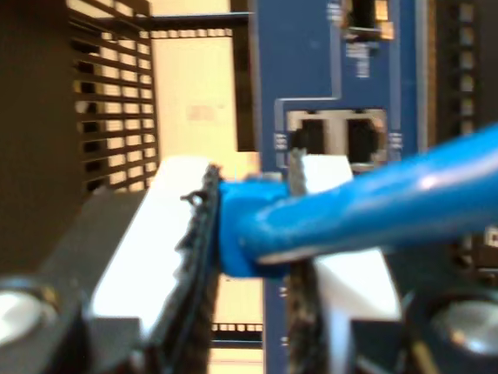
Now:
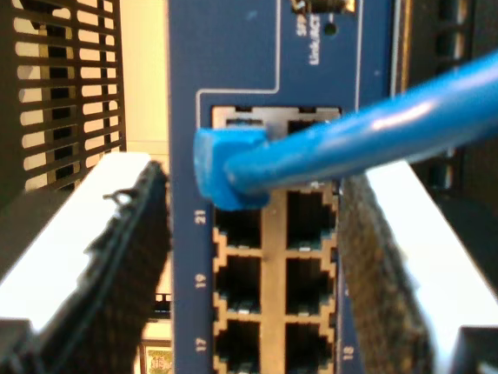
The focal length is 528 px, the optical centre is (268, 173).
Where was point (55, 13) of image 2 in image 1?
[102, 56]
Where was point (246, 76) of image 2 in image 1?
[312, 88]
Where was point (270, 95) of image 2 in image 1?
[332, 101]
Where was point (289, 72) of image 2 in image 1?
[345, 84]
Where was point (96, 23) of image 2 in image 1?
[134, 65]
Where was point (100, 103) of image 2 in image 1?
[138, 136]
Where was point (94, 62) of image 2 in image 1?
[134, 98]
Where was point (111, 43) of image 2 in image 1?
[147, 81]
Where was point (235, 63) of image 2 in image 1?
[304, 79]
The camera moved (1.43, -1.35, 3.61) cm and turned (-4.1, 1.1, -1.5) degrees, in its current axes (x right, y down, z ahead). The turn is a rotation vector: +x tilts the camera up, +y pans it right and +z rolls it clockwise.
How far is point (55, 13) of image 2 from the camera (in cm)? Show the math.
In image 1: (102, 56)
Lens distortion: small
Without the rotation = (102, 56) rotated by (4.1, -1.1, 1.5) degrees = (91, 10)
Disparity in x = 91 - 55 = 36 px
Pixels from centre = 91 - 268 = -177 px
Depth = (focal length * move right - pixels from centre * move ahead) / disparity = (528 * 1.43 - (-177) * 3.61) / 36 = (755.04 - (-638.97)) / 36 = 1394.01 / 36 = 38.7 cm
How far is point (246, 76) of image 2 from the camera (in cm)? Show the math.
In image 1: (312, 88)
Lens distortion: small
Without the rotation = (312, 88) rotated by (4.1, -1.1, 1.5) degrees = (305, 50)
Disparity in x = 305 - 246 = 59 px
Pixels from centre = 305 - 268 = 37 px
Depth = (focal length * move right - pixels from centre * move ahead) / disparity = (528 * 1.43 - 37 * 3.61) / 59 = (755.04 - 133.57) / 59 = 621.47 / 59 = 10.5 cm
